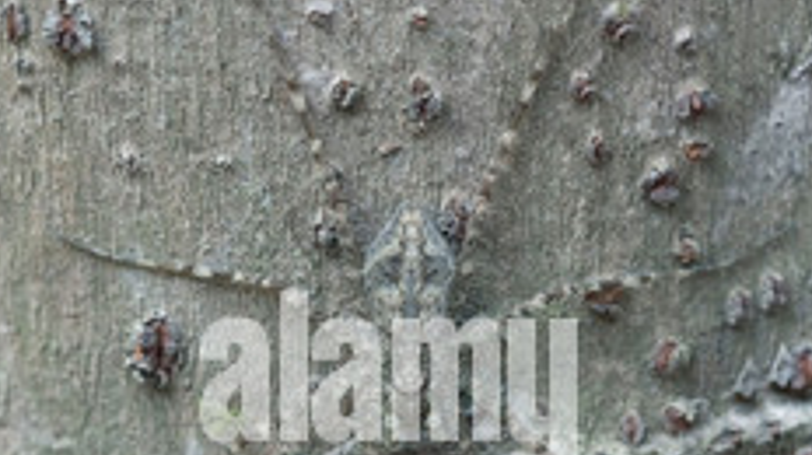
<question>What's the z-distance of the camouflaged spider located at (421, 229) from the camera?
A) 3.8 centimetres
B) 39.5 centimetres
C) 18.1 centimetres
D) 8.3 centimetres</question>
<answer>C</answer>
